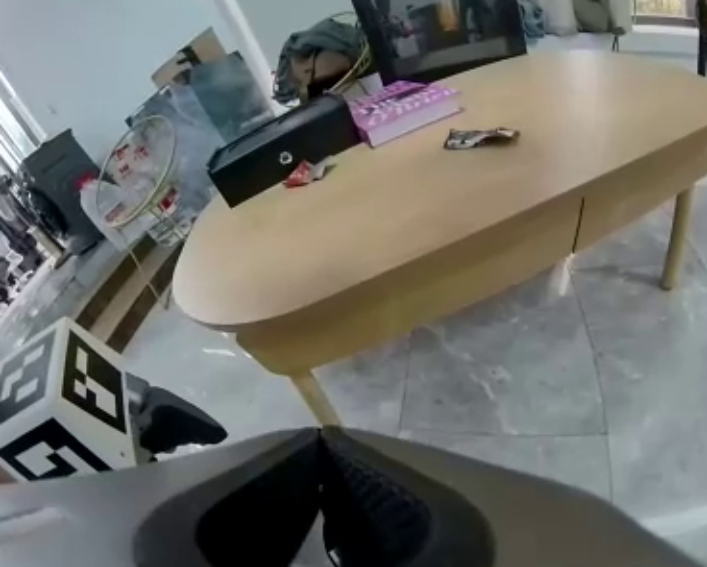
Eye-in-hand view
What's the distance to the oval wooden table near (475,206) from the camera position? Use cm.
about 24 cm

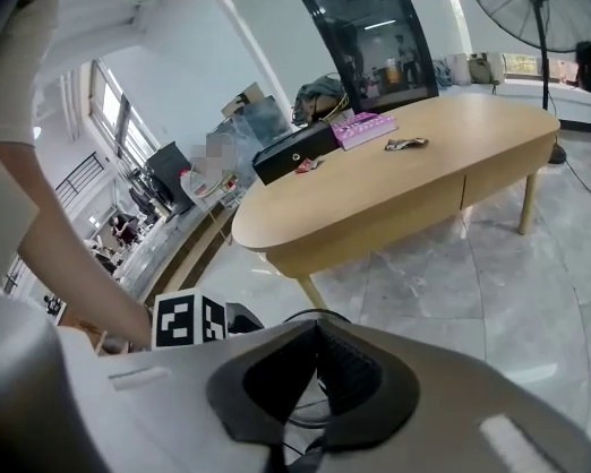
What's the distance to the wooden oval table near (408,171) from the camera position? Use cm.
about 23 cm

